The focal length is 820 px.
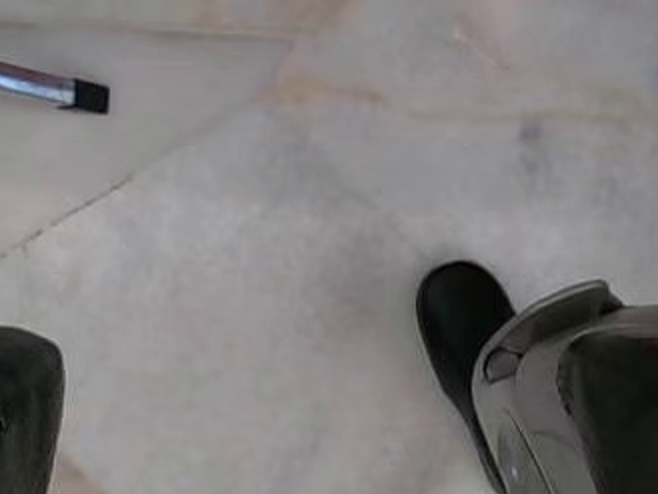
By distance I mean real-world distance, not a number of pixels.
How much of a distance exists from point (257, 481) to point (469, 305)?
8.37 inches

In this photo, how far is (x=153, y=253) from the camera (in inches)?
24.60

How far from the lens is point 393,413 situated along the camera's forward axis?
621 millimetres

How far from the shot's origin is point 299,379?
2.042 ft

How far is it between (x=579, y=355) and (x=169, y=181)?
1.796 ft

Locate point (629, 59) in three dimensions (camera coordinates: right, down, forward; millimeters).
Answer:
(218, -136, 622)

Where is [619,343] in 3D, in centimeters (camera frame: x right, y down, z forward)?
(3.4, 1.1, 9.7)

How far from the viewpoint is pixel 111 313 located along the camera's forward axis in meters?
0.625

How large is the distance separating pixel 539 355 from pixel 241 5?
410 mm

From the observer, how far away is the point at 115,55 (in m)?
0.625

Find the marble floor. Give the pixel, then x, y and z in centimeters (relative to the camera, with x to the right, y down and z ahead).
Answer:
(215,285), at (-8.9, 3.0, 62.4)

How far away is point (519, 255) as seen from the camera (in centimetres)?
62.3

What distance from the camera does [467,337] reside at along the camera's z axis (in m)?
0.580

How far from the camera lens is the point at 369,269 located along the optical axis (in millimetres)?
624

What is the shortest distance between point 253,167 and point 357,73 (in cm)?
10.5
